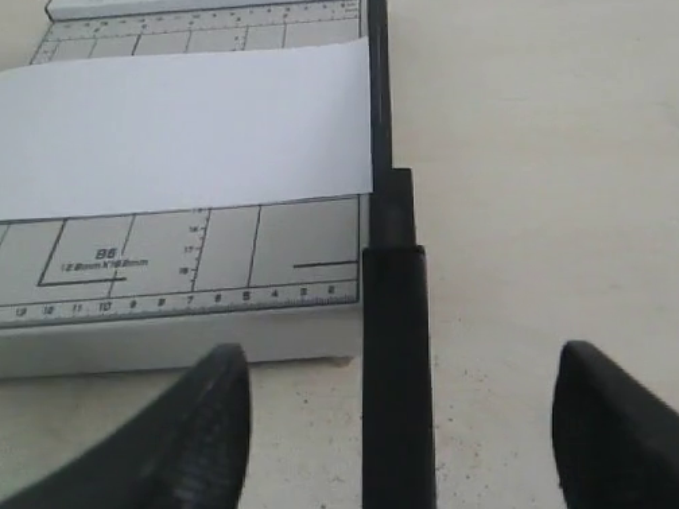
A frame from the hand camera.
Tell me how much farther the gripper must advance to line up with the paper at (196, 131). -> 181 millimeters
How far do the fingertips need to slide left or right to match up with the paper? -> left by 87 millimeters
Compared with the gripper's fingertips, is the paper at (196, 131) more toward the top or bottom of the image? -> top
